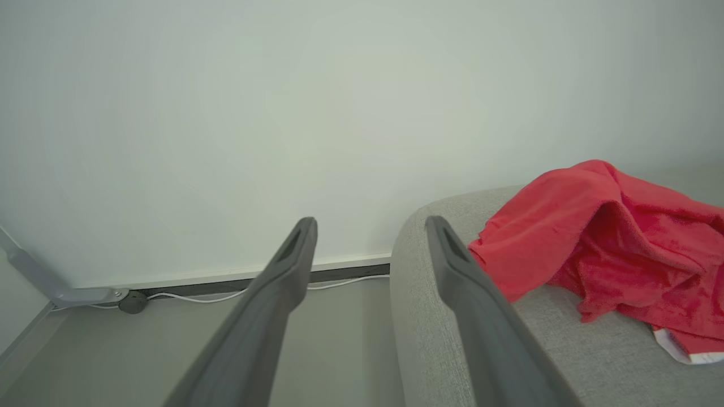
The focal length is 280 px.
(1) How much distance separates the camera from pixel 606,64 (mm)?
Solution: 440 millimetres
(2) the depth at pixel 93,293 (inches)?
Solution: 25.7 inches
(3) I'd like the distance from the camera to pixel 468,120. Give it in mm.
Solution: 497 millimetres
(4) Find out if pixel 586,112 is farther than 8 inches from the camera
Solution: Yes
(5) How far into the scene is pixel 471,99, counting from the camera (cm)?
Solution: 47.5 centimetres
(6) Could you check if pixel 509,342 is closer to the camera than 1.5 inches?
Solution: No
